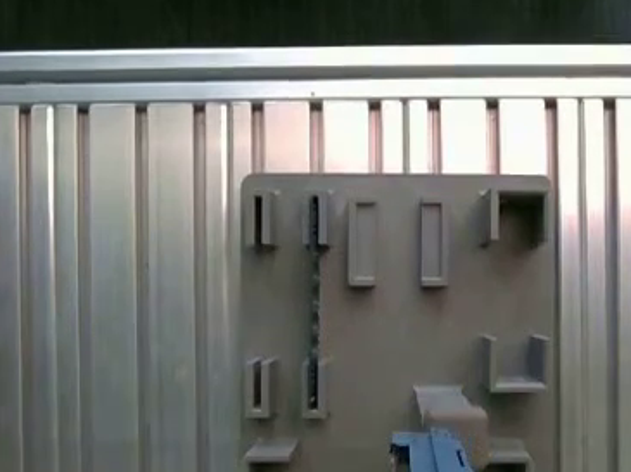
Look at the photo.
Comparing the spot at pixel (469, 78) with the spot at pixel (130, 0), the object at greater depth is the spot at pixel (130, 0).
A string stretched from the spot at pixel (429, 12) to the spot at pixel (476, 97) would measure 0.91 meters.
The estimated distance from the spot at pixel (469, 78) to the spot at pixel (130, 0) is 1.07 meters.
The z-distance from the camera to the spot at pixel (514, 133) is 0.46 meters.
The scene depth at the spot at pixel (429, 12) is 1.30 meters.
